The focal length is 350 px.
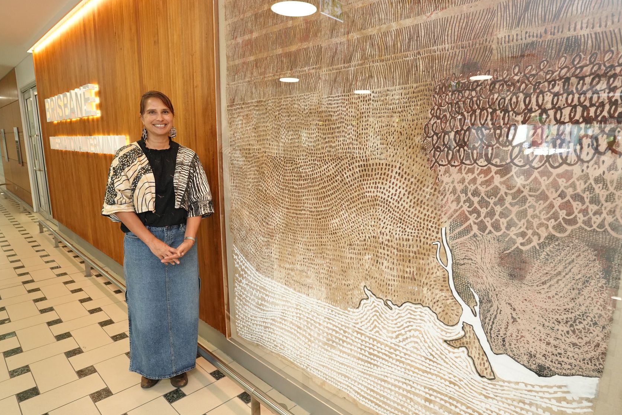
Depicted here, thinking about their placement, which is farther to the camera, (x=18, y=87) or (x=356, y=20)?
(x=18, y=87)

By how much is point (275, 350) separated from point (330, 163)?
1.37 m

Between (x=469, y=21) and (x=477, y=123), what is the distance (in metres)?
0.37

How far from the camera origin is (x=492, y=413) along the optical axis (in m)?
1.33

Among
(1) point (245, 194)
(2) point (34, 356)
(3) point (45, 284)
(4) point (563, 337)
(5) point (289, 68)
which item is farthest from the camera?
(3) point (45, 284)

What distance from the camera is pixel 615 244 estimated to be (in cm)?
103

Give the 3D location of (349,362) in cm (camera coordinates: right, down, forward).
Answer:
(21, 84, 186)

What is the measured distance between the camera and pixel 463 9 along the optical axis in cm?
127

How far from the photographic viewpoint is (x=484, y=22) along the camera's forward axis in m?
1.22

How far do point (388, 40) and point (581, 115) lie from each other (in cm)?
81

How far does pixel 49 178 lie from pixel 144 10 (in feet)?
18.0

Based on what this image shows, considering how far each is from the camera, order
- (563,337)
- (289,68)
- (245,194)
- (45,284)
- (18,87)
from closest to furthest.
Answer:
(563,337)
(289,68)
(245,194)
(45,284)
(18,87)

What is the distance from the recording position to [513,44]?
3.82ft

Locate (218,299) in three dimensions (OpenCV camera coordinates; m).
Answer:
(-0.78, 0.77, 2.93)

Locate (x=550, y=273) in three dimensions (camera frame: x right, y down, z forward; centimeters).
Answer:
(82, 22, 115)

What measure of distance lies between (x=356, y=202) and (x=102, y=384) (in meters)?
2.41

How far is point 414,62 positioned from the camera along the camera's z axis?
56.0 inches

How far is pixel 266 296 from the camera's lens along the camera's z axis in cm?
234

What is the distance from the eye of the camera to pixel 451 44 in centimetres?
131

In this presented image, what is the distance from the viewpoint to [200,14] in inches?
101

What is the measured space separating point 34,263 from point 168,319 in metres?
4.19

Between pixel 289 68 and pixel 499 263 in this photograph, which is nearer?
pixel 499 263

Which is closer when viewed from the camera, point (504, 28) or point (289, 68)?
point (504, 28)
